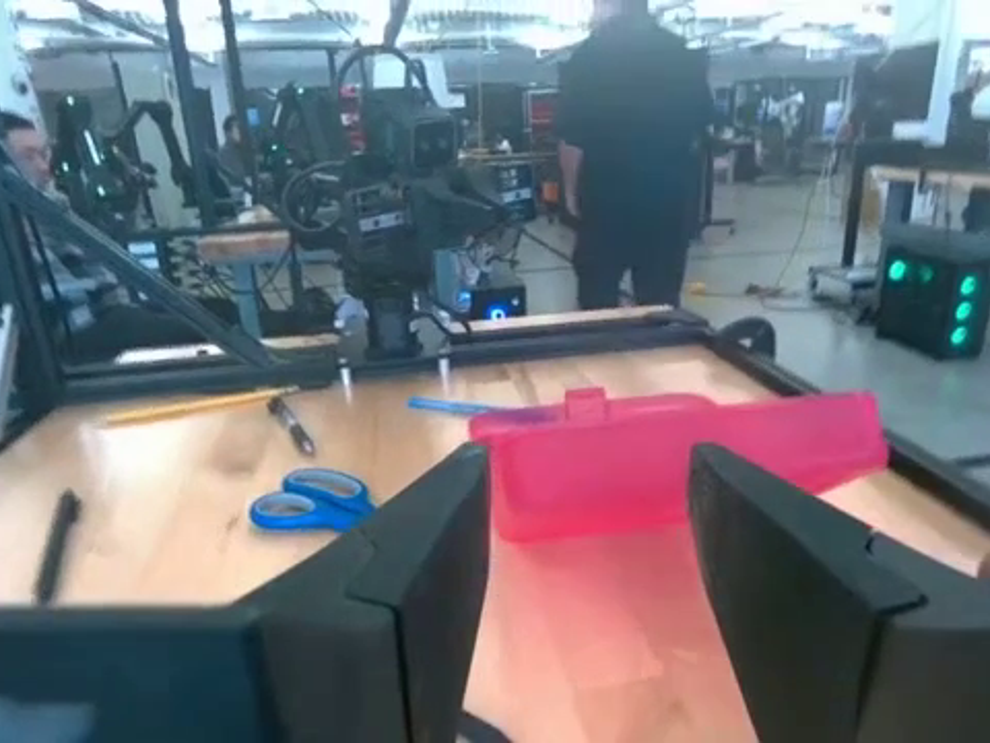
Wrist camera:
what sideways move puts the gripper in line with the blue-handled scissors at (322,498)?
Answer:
Left 15.7 centimeters.
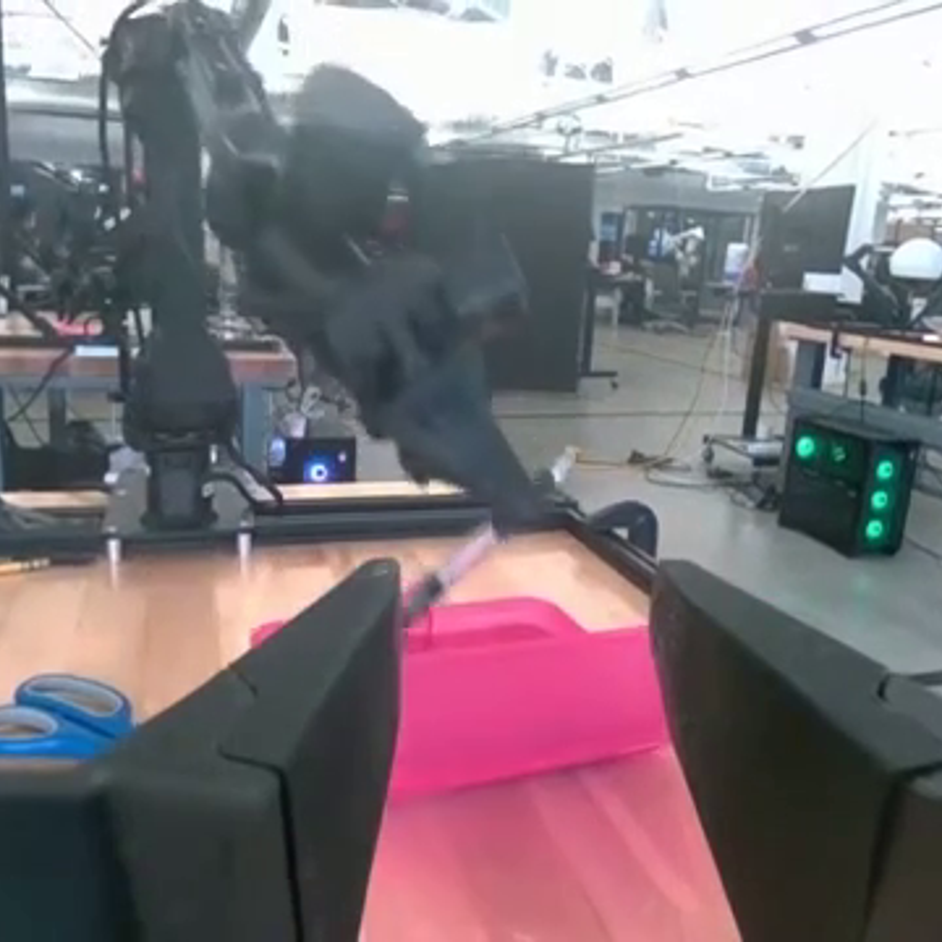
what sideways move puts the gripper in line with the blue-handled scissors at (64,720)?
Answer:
Left 21.5 centimeters.
